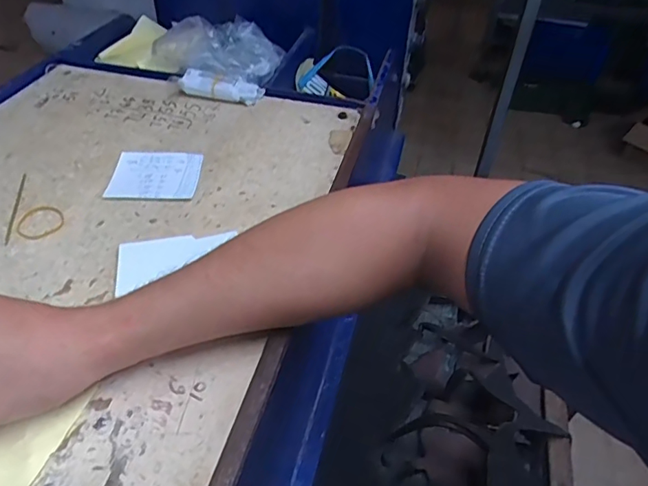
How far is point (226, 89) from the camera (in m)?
0.630
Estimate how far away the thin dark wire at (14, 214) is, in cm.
48.1
